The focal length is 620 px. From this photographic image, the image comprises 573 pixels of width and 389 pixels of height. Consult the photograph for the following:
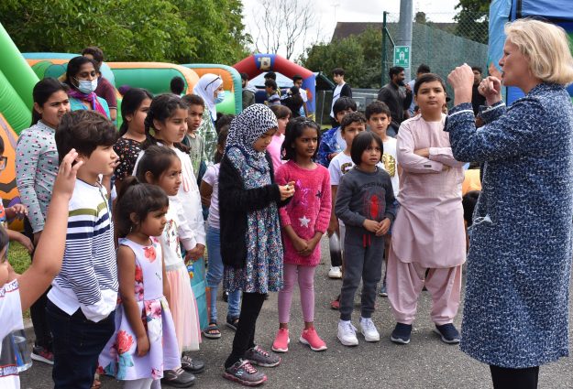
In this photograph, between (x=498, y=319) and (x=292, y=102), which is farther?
(x=292, y=102)

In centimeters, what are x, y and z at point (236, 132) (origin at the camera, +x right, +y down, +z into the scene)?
(-31, -39, 390)

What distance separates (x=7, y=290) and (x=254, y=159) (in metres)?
2.23

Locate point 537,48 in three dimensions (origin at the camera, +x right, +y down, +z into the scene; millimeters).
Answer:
(1040, -603, 2584)

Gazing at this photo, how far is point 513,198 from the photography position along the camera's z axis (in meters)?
2.63

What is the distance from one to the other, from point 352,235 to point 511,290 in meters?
2.07

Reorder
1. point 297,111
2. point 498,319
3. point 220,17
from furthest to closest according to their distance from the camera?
1. point 220,17
2. point 297,111
3. point 498,319

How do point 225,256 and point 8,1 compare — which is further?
point 8,1

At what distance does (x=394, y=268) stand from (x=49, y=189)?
255cm

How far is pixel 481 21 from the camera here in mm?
14117

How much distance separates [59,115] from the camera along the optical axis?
12.5 ft

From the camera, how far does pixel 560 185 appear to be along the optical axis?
2.62m

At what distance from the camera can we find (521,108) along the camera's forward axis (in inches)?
102

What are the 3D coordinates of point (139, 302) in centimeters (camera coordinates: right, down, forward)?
(-75, 55, 318)

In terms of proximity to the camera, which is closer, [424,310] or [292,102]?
[424,310]

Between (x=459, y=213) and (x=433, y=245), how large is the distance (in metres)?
0.32

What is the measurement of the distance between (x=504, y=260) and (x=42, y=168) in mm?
2689

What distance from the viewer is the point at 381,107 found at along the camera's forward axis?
573 centimetres

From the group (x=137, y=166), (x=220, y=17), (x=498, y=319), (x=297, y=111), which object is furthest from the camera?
(x=220, y=17)

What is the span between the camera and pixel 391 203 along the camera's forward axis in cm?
480

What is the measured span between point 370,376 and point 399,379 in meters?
0.18

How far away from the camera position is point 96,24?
1372 centimetres

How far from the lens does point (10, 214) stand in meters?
3.60
